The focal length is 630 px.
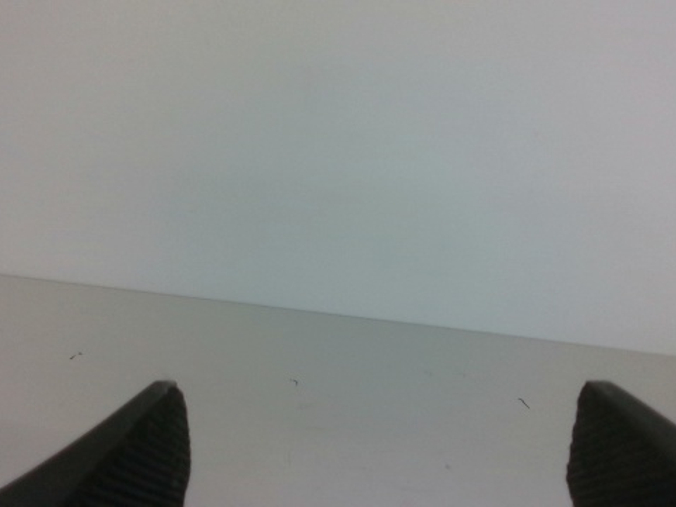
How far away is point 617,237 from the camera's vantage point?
609mm

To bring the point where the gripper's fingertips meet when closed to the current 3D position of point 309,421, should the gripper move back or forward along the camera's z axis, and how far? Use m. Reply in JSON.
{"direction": "forward", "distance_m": 0.423}

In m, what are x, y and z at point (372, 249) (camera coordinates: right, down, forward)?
(0.036, -0.004, 0.665)

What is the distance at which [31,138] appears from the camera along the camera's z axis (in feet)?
2.265

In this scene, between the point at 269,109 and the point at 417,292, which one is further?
the point at 417,292

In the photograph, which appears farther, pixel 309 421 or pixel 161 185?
pixel 161 185

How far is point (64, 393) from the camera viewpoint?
1.891 ft

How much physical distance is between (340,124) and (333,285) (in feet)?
0.582

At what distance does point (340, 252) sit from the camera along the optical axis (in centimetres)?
67.5

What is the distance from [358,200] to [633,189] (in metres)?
0.258

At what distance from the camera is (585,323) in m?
0.651

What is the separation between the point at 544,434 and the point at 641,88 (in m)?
0.308

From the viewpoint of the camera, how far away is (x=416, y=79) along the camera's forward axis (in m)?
0.584

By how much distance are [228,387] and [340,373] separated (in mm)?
105

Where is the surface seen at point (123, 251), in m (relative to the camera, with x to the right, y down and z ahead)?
(-0.245, -0.002, 0.730)

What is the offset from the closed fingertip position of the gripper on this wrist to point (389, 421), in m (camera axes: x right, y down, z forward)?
(0.036, 0.111, 0.424)

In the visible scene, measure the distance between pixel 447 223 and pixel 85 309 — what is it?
415mm

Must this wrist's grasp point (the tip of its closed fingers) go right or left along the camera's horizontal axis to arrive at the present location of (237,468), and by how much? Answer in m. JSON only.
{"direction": "left", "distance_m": 0.086}

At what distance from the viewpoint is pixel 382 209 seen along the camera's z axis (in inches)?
25.35

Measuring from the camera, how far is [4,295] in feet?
2.479

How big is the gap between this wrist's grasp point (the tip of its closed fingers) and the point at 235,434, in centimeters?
43.4

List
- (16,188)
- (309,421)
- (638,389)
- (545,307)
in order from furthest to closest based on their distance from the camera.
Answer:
(16,188), (545,307), (638,389), (309,421)

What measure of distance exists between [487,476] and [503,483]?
1.3 centimetres

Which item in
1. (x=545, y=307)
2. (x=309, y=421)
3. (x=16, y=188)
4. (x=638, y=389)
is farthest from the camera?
(x=16, y=188)

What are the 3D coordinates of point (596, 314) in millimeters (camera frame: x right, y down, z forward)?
(262, 62, 645)

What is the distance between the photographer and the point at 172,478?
4.12 inches

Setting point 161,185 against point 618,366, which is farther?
point 161,185
